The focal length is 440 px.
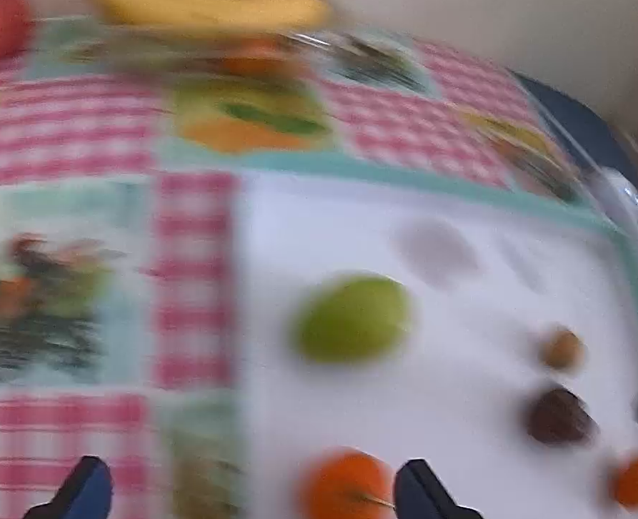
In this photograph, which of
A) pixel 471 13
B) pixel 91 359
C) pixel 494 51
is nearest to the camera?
pixel 91 359

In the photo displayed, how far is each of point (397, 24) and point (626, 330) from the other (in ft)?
1.202

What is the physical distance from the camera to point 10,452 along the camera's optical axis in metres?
0.135

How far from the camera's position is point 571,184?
1.157ft

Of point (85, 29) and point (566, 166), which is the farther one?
point (566, 166)

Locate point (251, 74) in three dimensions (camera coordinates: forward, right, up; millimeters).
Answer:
(304, -44, 139)

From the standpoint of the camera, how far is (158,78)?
28.9 centimetres

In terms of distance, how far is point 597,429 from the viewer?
21.9 cm

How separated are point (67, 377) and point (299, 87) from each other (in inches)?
10.07

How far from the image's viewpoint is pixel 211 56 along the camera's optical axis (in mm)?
268

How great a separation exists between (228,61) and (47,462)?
279 millimetres

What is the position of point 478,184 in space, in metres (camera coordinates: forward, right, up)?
(0.250, 0.096, 0.047)

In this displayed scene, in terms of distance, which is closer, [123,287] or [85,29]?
[123,287]

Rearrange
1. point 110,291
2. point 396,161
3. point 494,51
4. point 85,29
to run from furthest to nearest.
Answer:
point 494,51, point 85,29, point 396,161, point 110,291

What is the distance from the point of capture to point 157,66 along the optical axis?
0.919 feet

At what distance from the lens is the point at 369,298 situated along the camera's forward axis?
176mm

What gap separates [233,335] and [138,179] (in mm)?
105

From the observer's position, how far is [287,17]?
0.273 metres

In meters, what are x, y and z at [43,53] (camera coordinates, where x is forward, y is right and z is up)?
(0.292, -0.220, 0.190)

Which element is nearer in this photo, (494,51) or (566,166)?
(566,166)

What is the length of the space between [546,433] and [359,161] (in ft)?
0.549

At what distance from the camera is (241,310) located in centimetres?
19.1

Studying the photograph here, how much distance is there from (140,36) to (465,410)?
286 mm
